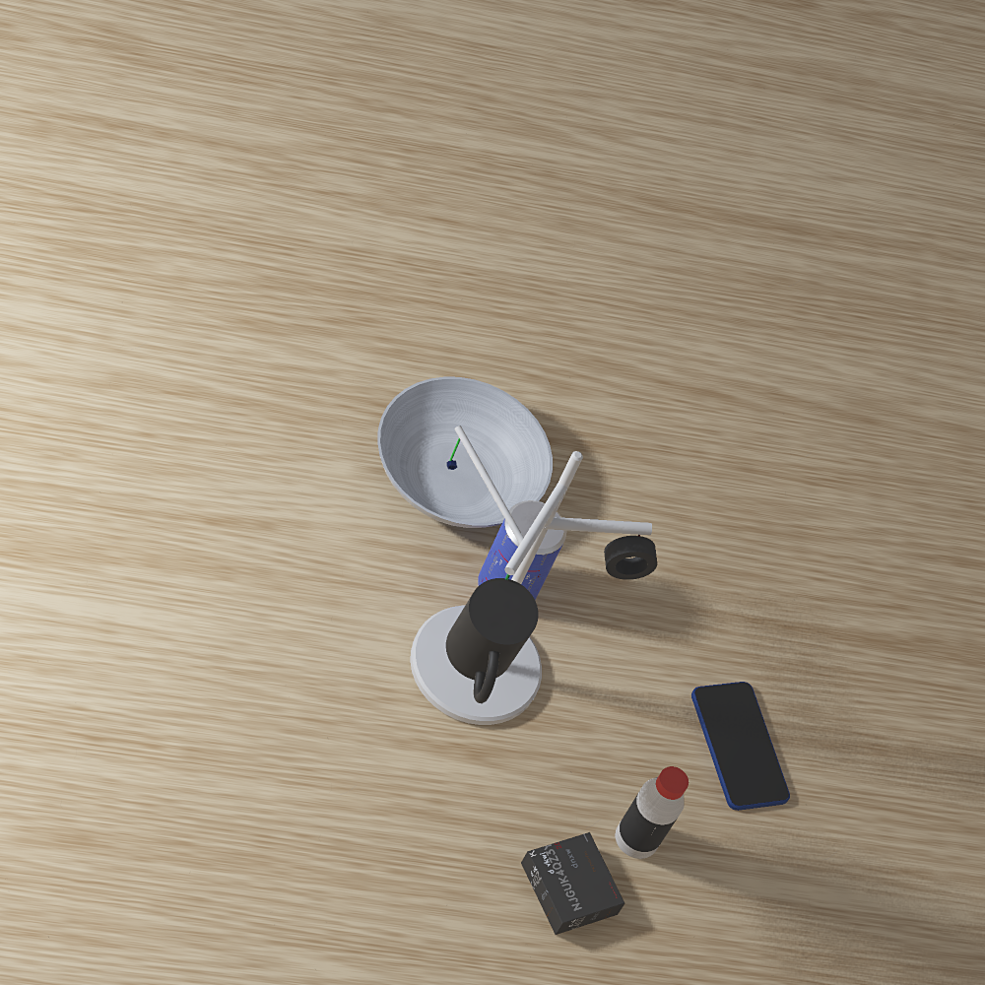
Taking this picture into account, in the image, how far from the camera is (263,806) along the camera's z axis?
2.736 metres

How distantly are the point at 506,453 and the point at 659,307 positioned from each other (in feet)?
1.032

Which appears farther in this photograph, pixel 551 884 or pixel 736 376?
pixel 736 376

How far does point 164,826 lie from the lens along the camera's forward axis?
2.697m

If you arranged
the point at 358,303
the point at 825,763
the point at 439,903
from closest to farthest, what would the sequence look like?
1. the point at 439,903
2. the point at 825,763
3. the point at 358,303

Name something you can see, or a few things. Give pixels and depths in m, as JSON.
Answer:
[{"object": "mug", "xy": [491, 632], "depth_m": 2.537}]

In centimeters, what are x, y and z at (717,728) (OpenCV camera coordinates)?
(23.6, 24.8, 291.4)

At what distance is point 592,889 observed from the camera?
2746 millimetres

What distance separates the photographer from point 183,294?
3069mm

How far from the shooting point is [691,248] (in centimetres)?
330.0

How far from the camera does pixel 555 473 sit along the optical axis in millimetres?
3059

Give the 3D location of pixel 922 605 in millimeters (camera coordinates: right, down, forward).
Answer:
(478, 125, 3086)

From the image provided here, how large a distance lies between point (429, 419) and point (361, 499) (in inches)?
5.14

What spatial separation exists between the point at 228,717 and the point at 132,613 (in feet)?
0.491

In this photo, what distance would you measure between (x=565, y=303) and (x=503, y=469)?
26.4 cm

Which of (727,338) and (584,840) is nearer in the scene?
(584,840)

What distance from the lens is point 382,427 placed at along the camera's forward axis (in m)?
2.974

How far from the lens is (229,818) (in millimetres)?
2720
